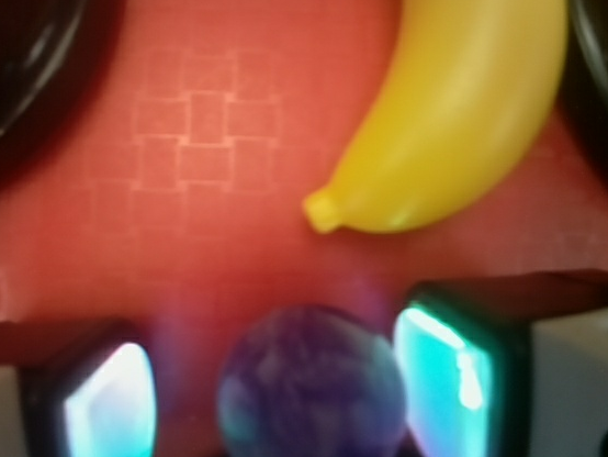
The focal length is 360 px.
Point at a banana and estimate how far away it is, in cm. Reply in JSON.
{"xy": [462, 103], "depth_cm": 4.7}
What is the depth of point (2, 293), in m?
0.063
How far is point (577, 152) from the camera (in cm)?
6.9
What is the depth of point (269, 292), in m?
0.065
